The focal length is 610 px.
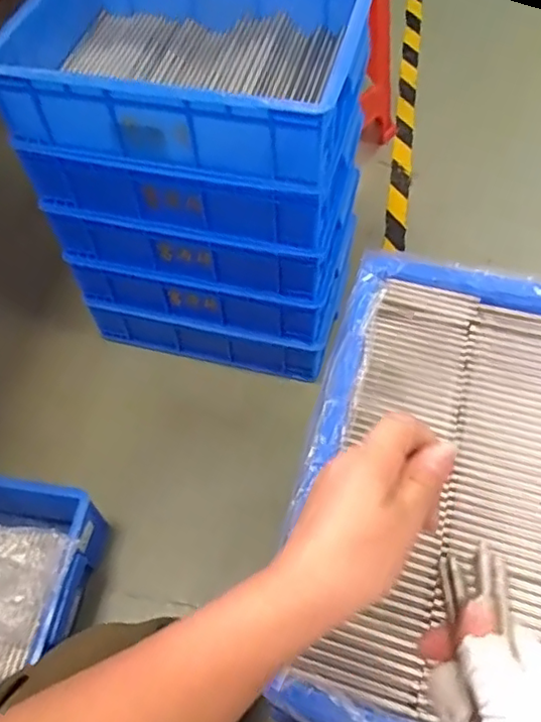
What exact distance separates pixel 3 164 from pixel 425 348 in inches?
45.86

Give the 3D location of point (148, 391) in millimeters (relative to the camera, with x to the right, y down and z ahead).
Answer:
(-200, 50, 999)

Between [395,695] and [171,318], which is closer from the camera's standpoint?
[395,695]

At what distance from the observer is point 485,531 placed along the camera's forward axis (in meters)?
0.501

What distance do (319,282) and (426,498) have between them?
53.6cm

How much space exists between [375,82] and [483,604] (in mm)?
1131

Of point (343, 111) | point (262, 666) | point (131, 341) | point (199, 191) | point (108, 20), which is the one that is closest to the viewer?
point (262, 666)

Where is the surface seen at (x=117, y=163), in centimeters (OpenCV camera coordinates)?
(-18.9, -24.4, 74.5)

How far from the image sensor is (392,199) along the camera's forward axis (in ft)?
4.016

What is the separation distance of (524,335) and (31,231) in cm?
121.0

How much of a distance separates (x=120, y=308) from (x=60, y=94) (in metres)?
0.384

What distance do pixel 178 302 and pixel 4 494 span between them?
364mm

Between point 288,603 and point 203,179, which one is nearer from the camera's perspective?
point 288,603

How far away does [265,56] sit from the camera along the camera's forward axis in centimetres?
80.4

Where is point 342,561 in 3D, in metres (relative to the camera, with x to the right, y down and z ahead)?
(0.036, 0.100, 0.310)

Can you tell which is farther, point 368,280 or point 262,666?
point 368,280

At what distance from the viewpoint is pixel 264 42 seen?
812mm

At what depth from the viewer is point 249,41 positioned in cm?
81.9

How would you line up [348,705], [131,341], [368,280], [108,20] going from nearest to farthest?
1. [348,705]
2. [368,280]
3. [108,20]
4. [131,341]

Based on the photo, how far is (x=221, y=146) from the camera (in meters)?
0.674

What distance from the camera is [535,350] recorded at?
577 millimetres

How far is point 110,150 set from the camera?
2.366 ft

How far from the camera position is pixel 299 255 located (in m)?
0.778
